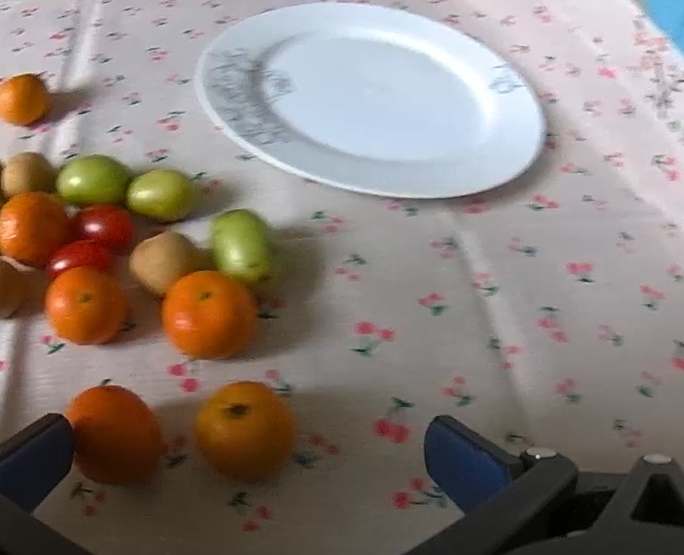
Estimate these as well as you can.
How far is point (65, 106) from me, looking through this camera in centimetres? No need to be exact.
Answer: From the viewpoint of this photo, point (65, 106) is 28 cm away.
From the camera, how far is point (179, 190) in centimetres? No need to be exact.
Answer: The range from the camera to point (179, 190) is 22 cm.
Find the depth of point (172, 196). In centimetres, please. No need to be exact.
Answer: The depth at point (172, 196) is 22 cm.
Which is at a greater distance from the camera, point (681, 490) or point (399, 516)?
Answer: Between point (681, 490) and point (399, 516), the object deeper in the scene is point (399, 516).
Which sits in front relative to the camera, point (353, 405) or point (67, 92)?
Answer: In the depth comparison of point (353, 405) and point (67, 92), the closer one is point (353, 405).
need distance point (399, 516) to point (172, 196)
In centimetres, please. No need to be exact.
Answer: Point (399, 516) and point (172, 196) sit about 16 cm from each other.
